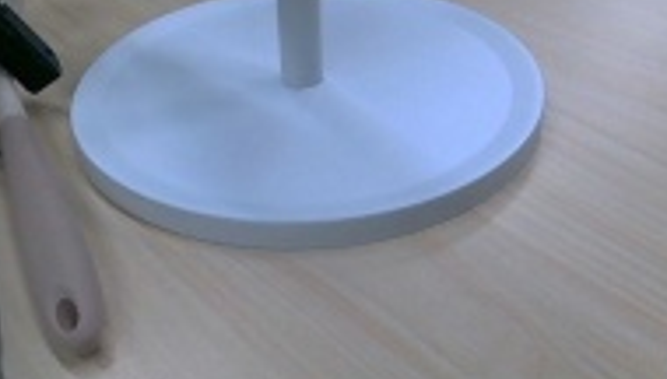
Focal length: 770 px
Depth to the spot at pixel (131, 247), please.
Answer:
10.8 in
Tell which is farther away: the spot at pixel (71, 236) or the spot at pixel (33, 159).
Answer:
The spot at pixel (33, 159)
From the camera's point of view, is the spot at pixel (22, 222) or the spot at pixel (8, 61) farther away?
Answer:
The spot at pixel (8, 61)
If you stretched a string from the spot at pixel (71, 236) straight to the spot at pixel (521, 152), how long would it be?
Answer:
6.7 in
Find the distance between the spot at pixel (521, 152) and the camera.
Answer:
11.9 in
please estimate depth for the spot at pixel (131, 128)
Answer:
12.6 in
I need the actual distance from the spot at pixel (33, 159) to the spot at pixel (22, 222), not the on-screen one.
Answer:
1.5 in
